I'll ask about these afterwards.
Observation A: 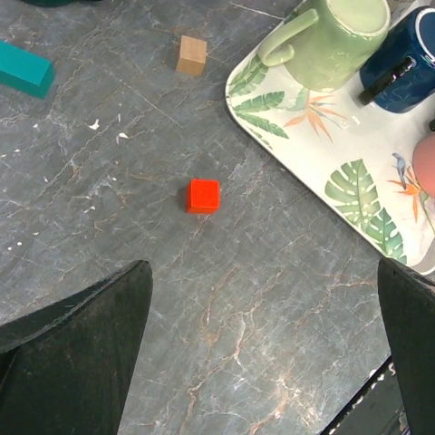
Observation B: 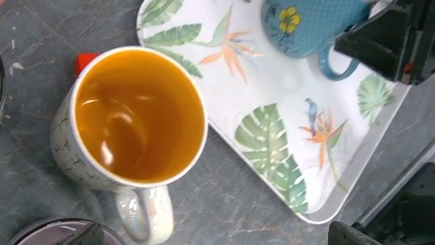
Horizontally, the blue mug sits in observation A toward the right.
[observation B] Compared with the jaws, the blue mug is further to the right in the image.
